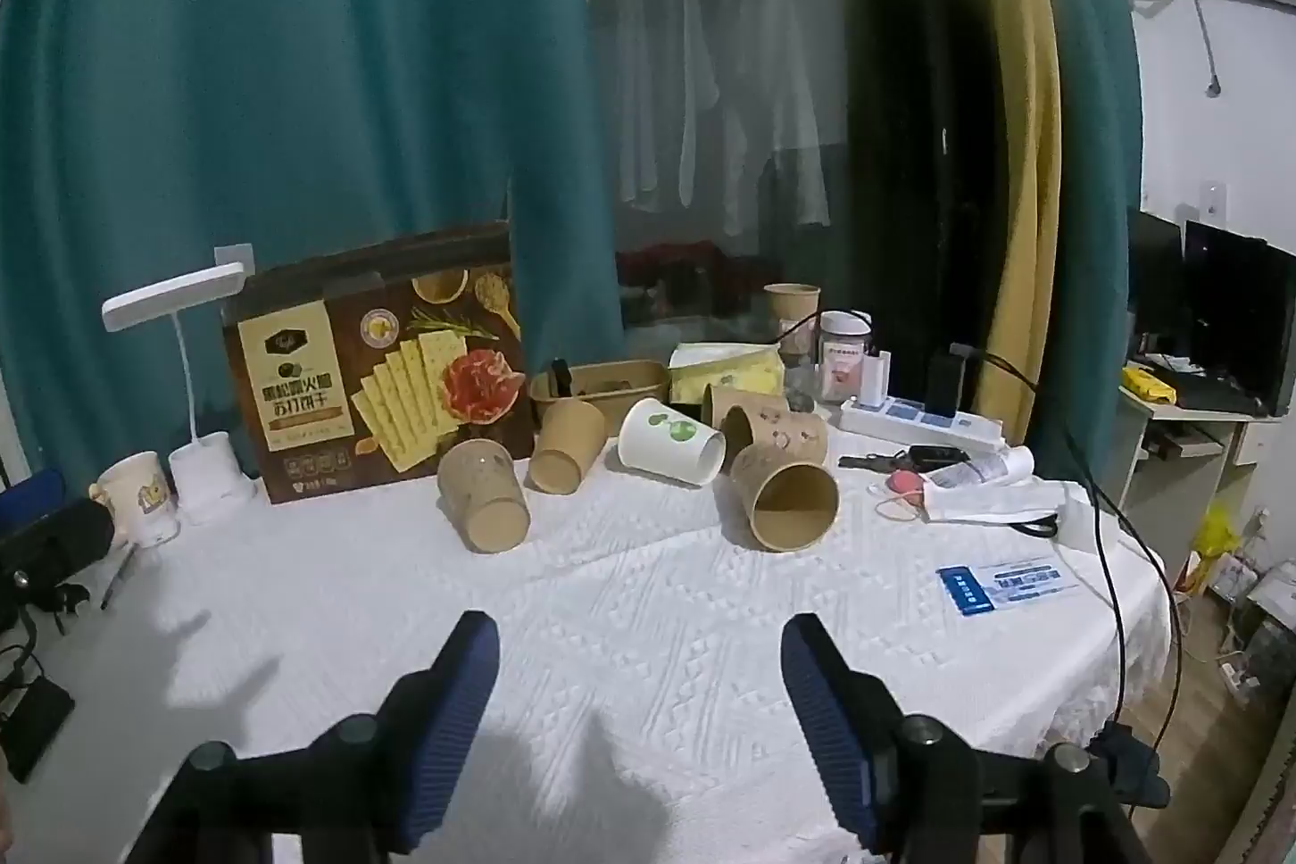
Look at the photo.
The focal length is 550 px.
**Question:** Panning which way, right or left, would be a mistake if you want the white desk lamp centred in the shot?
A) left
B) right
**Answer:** B) right

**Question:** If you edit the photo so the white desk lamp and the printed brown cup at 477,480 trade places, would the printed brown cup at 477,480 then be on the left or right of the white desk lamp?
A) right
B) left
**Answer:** B) left

